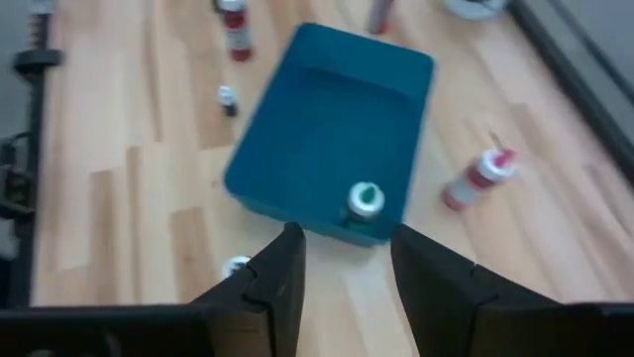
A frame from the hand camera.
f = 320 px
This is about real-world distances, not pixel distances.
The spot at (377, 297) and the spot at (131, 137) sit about 36 cm from each other.
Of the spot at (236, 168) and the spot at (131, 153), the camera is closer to the spot at (236, 168).
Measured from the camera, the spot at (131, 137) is 41 cm away.
